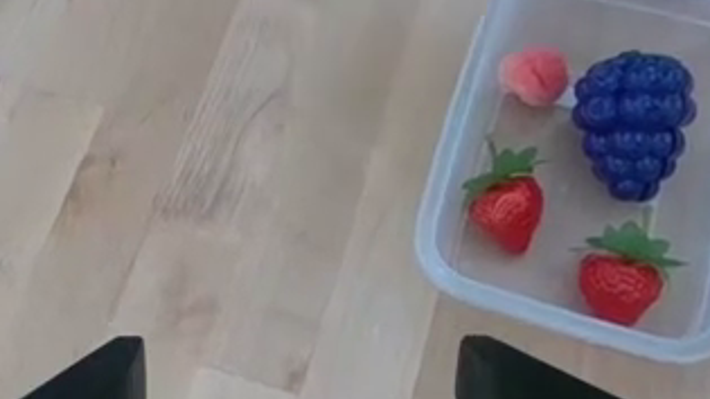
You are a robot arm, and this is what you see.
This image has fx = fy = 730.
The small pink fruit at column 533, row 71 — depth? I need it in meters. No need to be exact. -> 0.36m
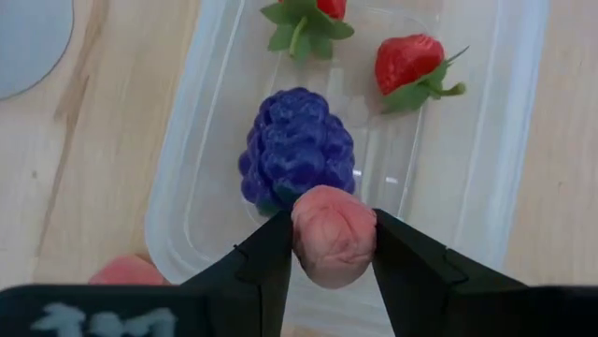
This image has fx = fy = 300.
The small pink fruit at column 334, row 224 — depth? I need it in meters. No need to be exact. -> 0.09m
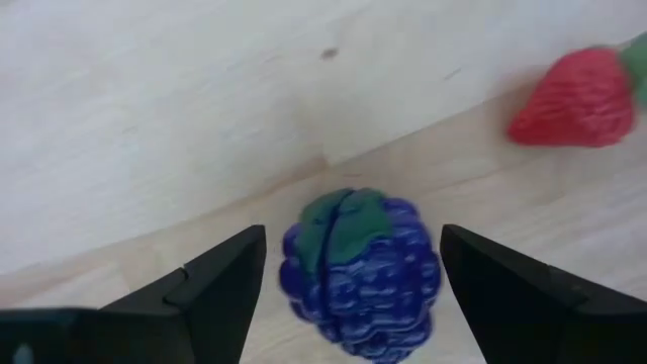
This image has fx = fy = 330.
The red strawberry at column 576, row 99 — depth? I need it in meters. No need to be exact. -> 0.10m
